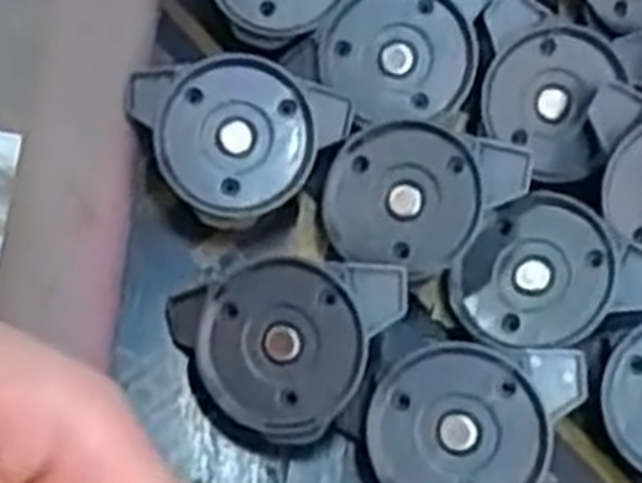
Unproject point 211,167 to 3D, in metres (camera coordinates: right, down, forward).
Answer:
(-0.030, -0.020, 0.311)

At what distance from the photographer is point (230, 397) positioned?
0.29 metres

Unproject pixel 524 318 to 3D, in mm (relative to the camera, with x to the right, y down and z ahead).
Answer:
(52, 20, 306)

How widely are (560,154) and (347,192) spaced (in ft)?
0.20

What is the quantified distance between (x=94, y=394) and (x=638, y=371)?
14.5 cm

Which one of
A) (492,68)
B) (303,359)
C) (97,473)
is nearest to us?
(97,473)

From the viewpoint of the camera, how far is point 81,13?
343 millimetres

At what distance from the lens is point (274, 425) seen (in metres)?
0.29

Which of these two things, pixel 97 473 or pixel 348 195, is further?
pixel 348 195

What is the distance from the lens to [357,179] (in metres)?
0.32

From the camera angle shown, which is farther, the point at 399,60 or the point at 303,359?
the point at 399,60

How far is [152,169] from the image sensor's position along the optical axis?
1.043 ft

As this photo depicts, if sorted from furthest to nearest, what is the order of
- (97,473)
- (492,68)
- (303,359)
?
(492,68) > (303,359) > (97,473)

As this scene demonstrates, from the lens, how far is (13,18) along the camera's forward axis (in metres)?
0.80

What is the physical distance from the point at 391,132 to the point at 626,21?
9.0 centimetres

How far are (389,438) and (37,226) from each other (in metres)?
0.11

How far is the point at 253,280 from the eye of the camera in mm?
291

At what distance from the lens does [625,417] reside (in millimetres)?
302

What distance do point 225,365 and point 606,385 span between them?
9.7 centimetres

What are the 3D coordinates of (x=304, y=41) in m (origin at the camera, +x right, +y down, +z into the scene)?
(-0.005, -0.058, 0.335)

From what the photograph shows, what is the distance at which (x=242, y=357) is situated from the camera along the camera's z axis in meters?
0.29

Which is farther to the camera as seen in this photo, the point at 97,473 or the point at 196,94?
the point at 196,94

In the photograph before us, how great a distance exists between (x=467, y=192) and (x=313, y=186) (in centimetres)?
4.4
